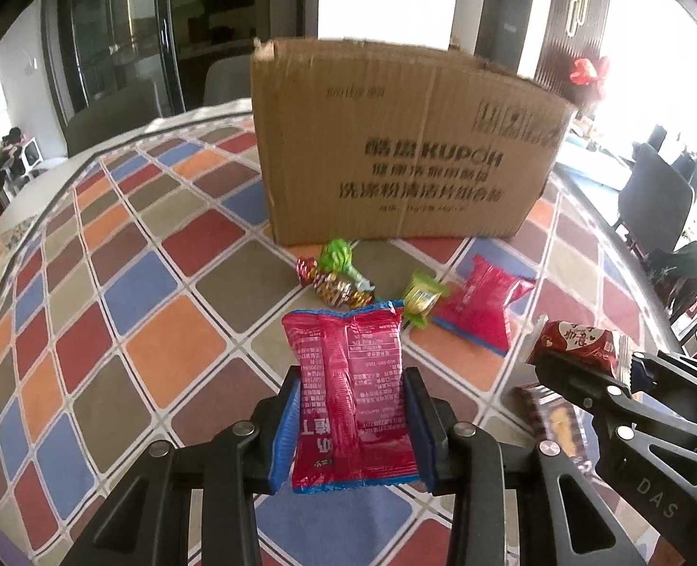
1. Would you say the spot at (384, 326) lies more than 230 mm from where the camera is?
no
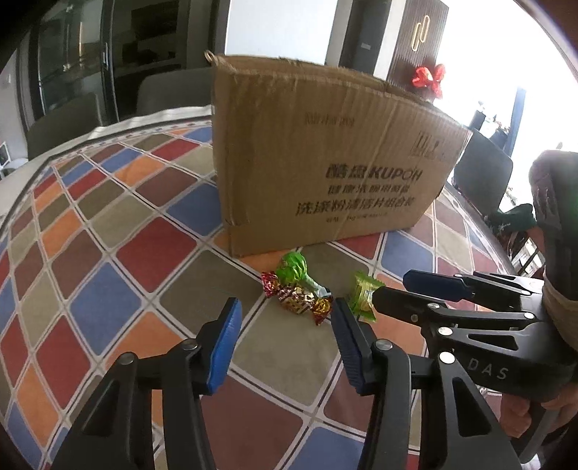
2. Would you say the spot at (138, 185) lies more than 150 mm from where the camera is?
yes
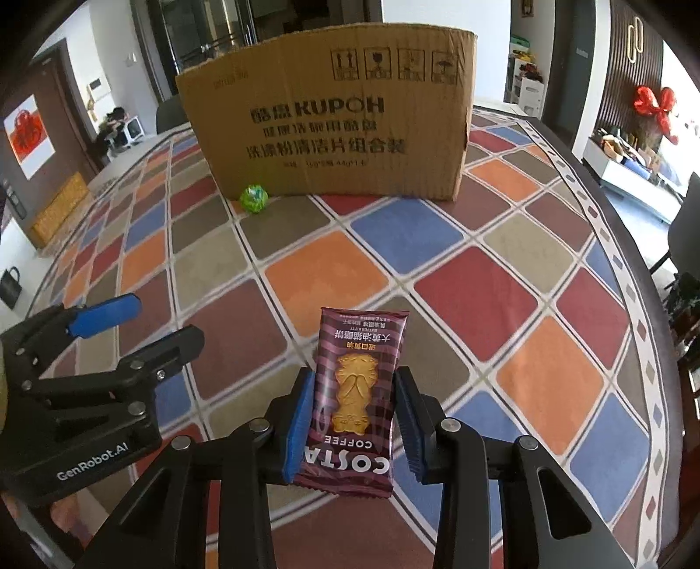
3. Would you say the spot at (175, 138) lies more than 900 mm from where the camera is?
no
